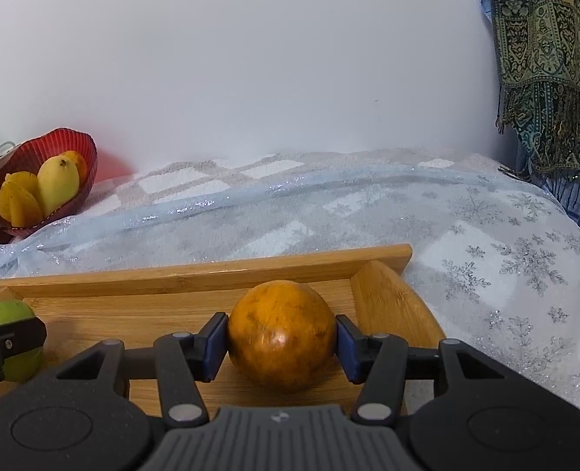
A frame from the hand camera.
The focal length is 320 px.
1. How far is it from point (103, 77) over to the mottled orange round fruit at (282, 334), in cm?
57.2 centimeters
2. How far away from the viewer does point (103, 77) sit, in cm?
46.2 centimeters
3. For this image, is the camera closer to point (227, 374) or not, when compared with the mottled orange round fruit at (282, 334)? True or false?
False
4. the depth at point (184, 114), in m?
0.513 meters
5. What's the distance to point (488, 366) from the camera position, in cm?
7.0 centimeters
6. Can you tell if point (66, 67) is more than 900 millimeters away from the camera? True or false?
False
